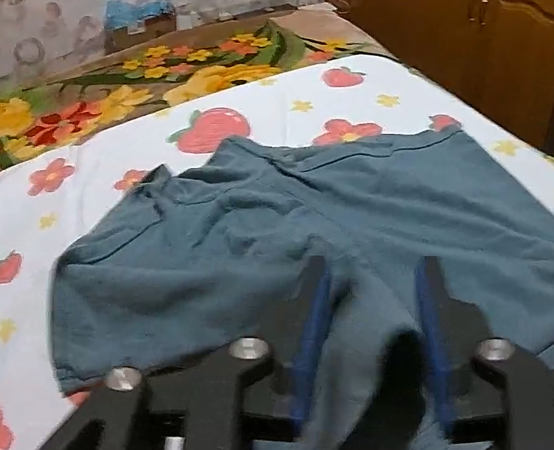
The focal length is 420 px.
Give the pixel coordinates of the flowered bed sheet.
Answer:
(9, 304)

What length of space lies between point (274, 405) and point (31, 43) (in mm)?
2213

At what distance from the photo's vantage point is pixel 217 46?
50.39 inches

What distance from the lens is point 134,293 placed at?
0.885 feet

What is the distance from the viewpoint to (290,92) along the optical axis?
455 mm

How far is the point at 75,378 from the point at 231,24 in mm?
1440

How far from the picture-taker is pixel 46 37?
170.7 cm

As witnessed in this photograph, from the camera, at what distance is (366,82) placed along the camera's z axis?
0.460 metres

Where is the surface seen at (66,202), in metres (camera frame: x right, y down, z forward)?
(-0.196, -0.014, 0.357)

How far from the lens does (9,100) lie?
1.128 m

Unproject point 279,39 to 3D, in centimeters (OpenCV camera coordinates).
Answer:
(-1.1, -60.1, 130.2)

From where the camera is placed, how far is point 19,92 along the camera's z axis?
116.4 centimetres

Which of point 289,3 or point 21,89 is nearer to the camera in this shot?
point 21,89

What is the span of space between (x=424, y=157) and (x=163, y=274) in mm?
230

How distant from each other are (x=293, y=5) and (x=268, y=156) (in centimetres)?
208.9

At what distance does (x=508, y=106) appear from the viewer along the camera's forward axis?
136.9 cm

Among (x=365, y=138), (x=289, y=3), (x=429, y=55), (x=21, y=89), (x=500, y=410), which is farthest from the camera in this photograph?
(x=289, y=3)

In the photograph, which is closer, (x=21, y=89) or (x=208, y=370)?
(x=208, y=370)
